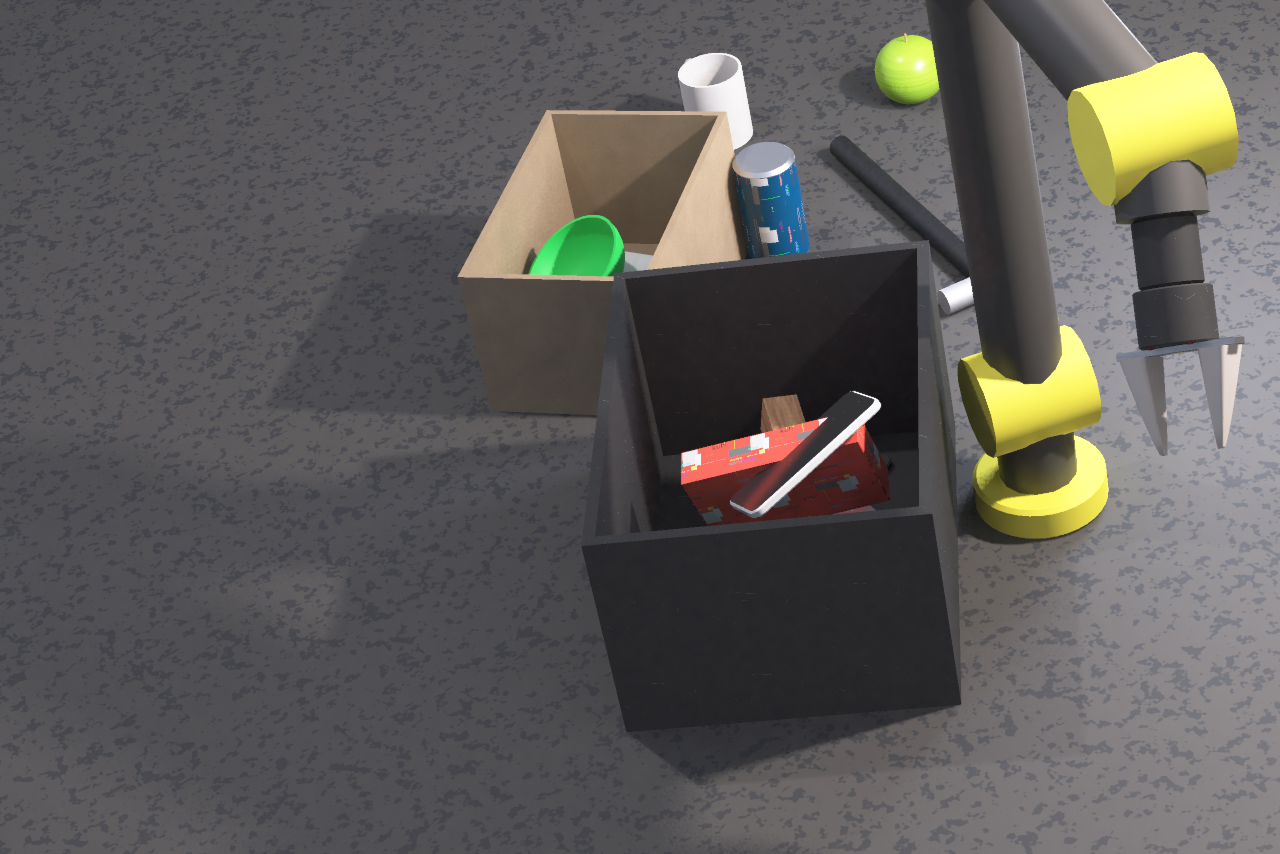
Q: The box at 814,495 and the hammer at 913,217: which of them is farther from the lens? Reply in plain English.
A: The hammer, it's more distant.
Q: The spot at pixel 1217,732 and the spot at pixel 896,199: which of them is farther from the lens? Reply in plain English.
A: The spot at pixel 896,199, it's more distant.
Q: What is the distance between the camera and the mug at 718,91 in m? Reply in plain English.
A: Its depth is about 3.50 m.
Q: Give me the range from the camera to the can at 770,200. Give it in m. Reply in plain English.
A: Somewhere near 3.30 m.
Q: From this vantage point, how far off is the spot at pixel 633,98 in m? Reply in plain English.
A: Around 3.67 m.
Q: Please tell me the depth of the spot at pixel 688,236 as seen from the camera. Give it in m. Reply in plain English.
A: 3.19 m.
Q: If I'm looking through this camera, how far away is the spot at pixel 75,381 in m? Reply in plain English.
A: The depth is 3.42 m.
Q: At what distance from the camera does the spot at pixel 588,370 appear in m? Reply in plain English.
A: Estimated at 3.17 m.
